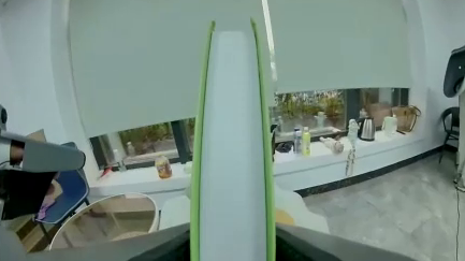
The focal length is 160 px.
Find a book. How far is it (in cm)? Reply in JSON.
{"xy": [233, 188], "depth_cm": 7.7}
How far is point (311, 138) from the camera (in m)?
1.492
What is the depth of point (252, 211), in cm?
7.4
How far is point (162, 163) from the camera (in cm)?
115.2
